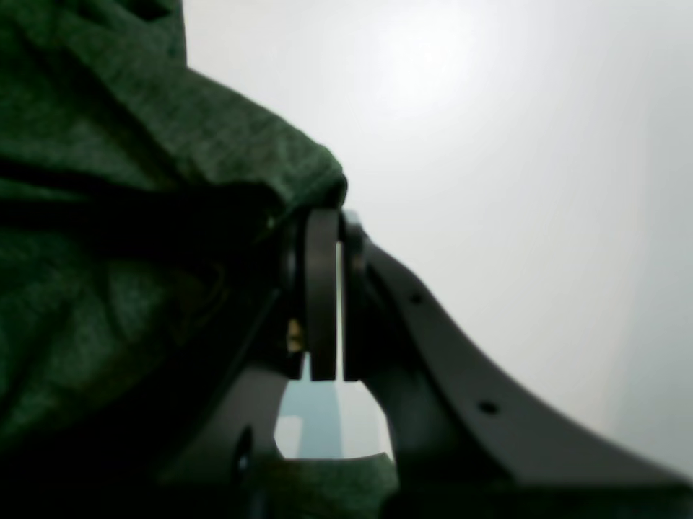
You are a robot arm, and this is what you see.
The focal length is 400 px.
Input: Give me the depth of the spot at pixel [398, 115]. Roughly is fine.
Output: 15 cm
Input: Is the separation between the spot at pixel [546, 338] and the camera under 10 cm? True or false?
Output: false
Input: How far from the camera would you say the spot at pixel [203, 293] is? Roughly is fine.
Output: 11 cm
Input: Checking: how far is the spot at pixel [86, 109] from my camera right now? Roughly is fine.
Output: 10 cm
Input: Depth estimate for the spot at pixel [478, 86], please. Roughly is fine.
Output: 16 cm
